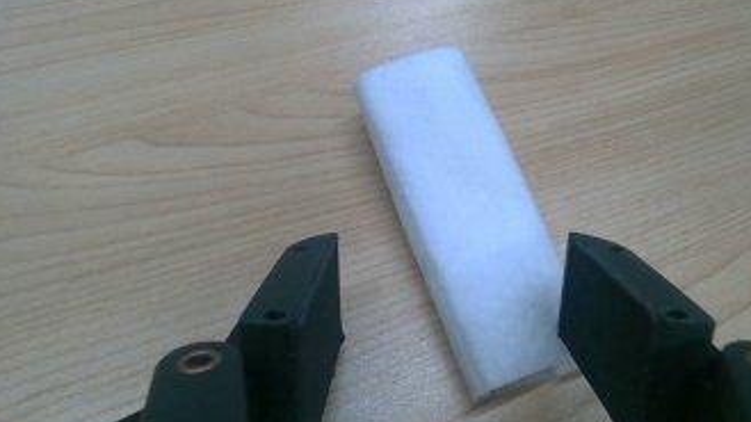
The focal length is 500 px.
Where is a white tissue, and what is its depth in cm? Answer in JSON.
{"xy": [480, 240], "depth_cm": 11.4}
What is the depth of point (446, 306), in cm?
11.1
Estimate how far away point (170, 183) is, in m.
0.13
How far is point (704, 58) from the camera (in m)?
0.18
